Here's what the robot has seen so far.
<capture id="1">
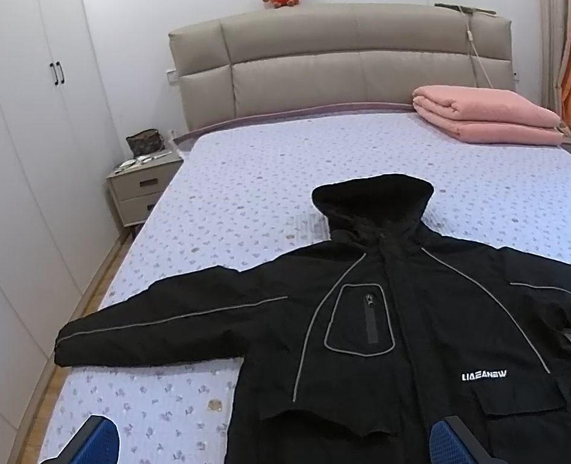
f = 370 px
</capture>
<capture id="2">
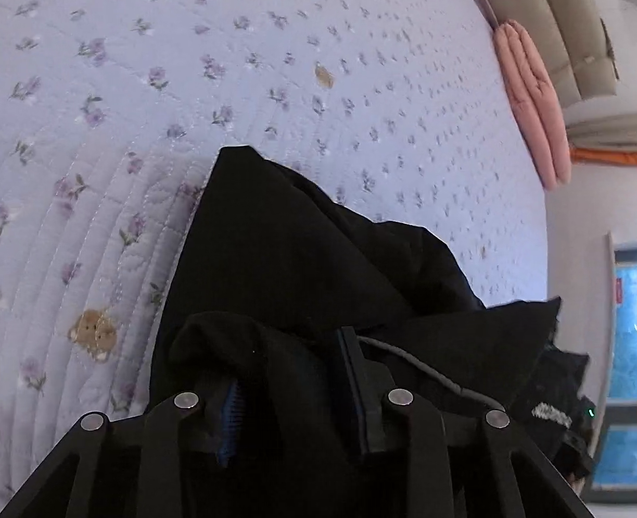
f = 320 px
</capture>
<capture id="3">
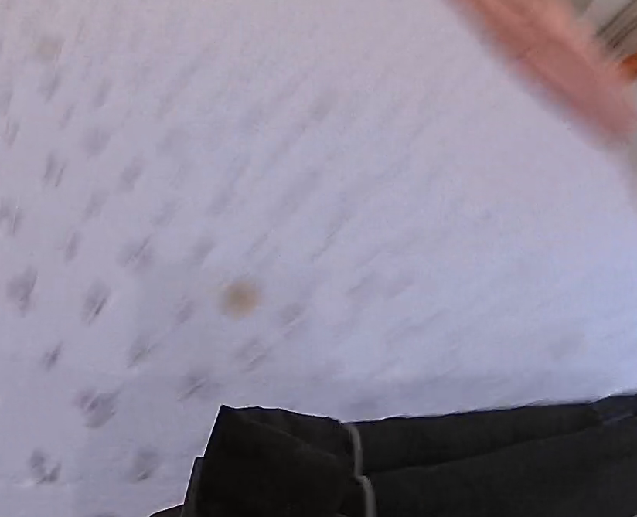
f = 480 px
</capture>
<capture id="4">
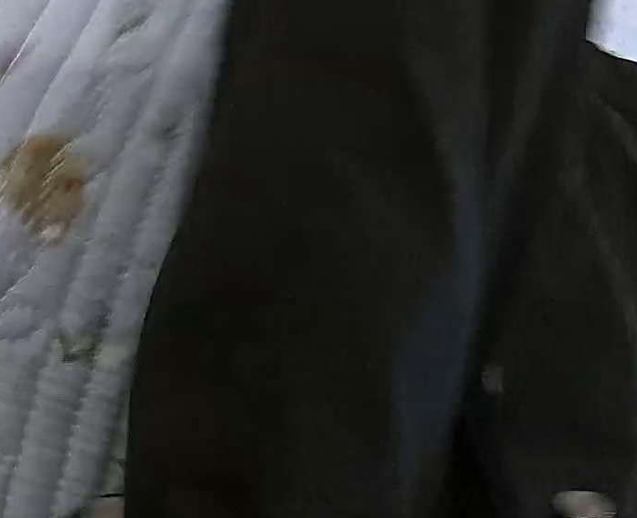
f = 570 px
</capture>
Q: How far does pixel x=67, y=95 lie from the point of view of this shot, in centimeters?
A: 12.8 cm
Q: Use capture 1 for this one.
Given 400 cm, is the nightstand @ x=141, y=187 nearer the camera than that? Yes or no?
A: Yes
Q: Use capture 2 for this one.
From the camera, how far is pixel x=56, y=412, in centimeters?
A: 9.1 cm
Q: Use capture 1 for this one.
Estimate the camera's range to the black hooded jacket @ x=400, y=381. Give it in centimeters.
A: 44.4 cm
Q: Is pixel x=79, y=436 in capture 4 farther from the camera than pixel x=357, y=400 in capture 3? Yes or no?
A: No
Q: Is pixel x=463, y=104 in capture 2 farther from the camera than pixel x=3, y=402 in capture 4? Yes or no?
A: Yes
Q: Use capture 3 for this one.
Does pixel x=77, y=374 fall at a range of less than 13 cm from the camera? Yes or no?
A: No
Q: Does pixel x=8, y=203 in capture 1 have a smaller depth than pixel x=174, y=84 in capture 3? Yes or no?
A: No
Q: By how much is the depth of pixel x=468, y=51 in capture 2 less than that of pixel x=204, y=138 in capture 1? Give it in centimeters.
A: 111.1 cm
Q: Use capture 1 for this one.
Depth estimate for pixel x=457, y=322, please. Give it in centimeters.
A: 53.2 cm
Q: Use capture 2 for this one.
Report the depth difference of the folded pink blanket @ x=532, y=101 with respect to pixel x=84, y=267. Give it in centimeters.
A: 76.6 cm
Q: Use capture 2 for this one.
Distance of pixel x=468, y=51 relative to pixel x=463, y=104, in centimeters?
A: 29.3 cm
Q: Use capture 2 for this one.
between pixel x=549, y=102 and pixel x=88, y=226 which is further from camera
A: Pixel x=549, y=102
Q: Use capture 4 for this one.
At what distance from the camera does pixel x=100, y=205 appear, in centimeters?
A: 13.4 cm
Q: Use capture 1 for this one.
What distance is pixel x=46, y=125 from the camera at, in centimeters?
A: 140.3 cm
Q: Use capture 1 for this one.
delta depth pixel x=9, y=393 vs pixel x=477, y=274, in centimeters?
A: 25.3 cm
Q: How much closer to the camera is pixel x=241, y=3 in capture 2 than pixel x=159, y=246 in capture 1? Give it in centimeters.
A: 64.8 cm
